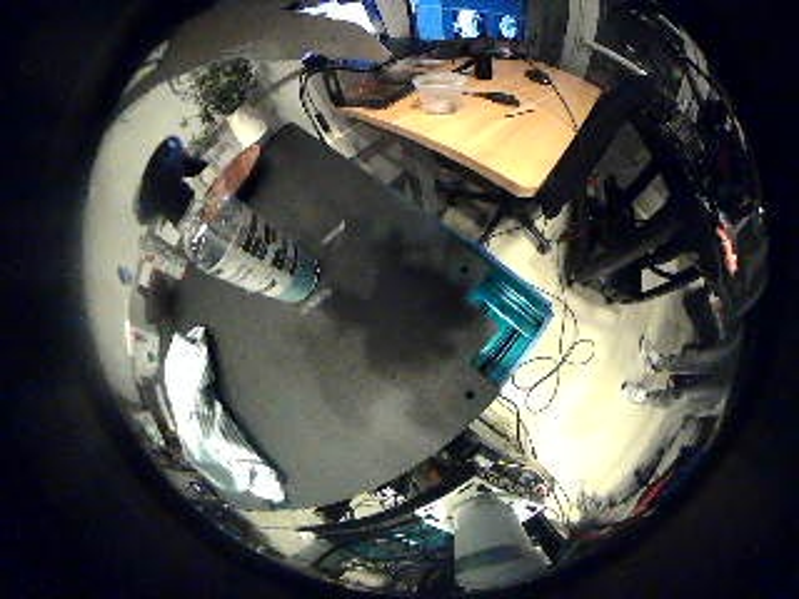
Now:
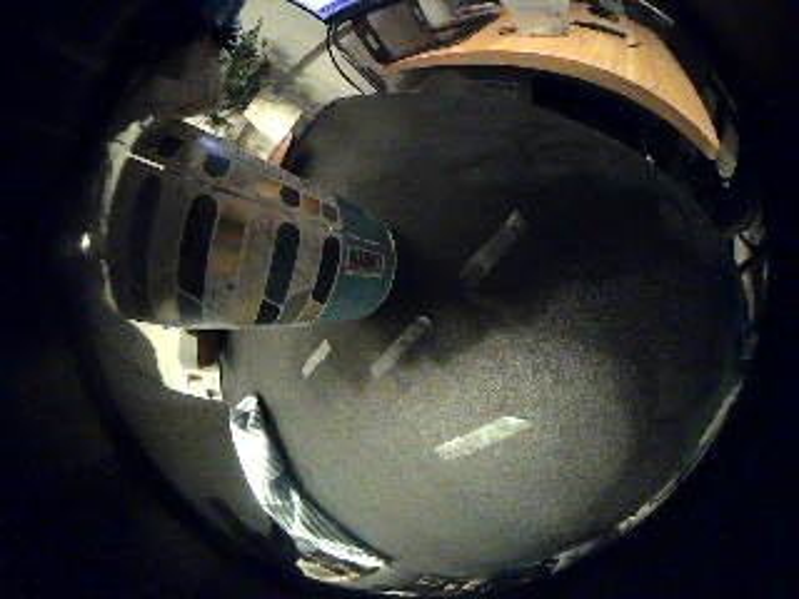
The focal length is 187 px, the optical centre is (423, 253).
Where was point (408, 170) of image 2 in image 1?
[315, 198]
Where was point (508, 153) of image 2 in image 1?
[351, 197]
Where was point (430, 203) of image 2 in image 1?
[319, 213]
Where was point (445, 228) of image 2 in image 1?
[320, 224]
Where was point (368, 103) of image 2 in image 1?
[311, 144]
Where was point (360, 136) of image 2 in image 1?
[301, 169]
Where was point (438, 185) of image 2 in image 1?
[323, 207]
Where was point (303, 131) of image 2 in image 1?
[266, 141]
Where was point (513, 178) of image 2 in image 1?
[348, 208]
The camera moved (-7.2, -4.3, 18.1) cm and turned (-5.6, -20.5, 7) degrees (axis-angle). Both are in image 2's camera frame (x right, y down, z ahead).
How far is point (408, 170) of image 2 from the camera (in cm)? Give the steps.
Same point in image 1: (315, 198)
Lens distortion: too large to triangulate
Depth by eye ≈ 13.4 cm
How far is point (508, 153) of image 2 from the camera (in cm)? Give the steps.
Same point in image 1: (351, 197)
Lens distortion: too large to triangulate
Depth by eye ≈ 9.9 cm
